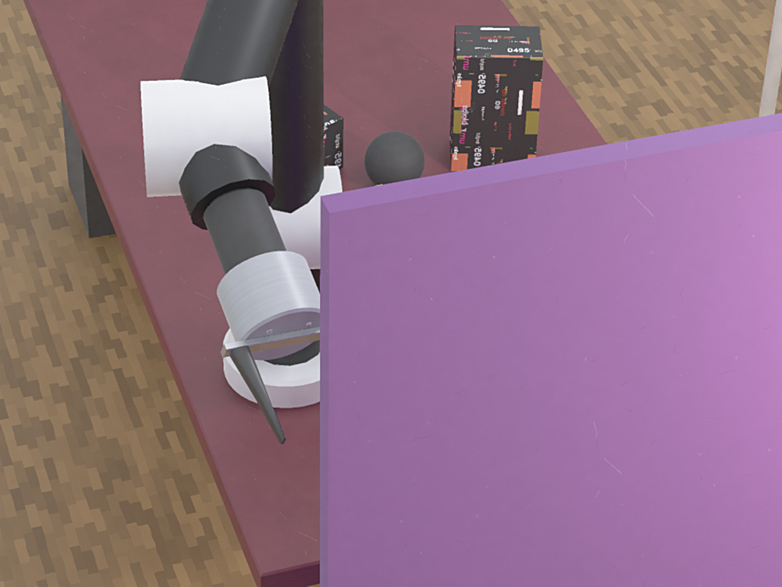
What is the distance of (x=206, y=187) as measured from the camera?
1724 millimetres

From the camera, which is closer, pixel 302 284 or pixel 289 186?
pixel 302 284

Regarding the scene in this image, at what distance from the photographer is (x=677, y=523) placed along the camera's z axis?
169.3 centimetres

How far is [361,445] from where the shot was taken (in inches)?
60.12

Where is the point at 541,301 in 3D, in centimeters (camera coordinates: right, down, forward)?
(10.5, 0.6, 150.0)

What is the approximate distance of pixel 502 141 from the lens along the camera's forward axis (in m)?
2.381

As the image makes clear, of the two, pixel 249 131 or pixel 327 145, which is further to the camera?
pixel 327 145

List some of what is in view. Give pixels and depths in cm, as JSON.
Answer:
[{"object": "ball", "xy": [394, 158], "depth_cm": 232.8}]

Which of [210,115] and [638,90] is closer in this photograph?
[210,115]

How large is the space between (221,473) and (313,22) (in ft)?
1.431

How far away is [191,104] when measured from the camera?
174.1 centimetres

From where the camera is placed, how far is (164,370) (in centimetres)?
339.6

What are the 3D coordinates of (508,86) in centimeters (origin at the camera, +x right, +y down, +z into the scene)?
(12.8, -22.5, 233.7)

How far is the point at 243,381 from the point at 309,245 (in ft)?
0.576

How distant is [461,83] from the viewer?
233.4 cm

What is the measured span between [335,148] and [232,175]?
26.17 inches

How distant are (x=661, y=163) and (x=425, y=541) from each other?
350mm

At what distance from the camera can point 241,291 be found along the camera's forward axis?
1682 mm
